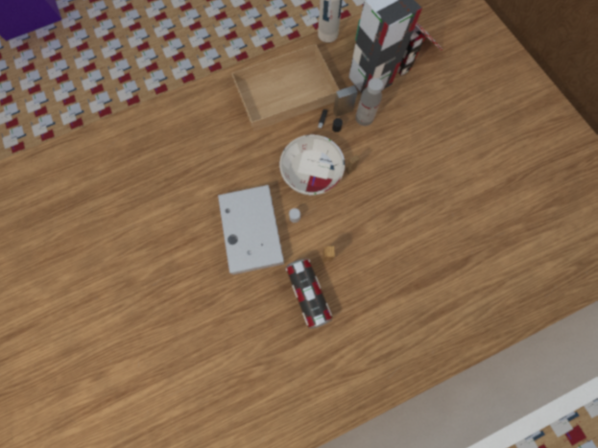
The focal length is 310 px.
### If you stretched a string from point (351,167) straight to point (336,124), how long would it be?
12.1 cm

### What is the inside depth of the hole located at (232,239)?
2.4 cm

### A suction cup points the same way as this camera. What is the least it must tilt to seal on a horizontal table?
15°

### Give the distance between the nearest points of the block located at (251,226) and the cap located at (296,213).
3.2 cm

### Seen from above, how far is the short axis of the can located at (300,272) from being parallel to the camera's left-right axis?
19°

